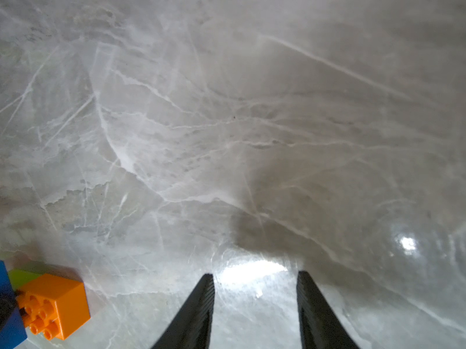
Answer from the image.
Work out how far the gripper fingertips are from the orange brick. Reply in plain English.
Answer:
Straight-line range from the fingertips to the orange brick: 159 millimetres.
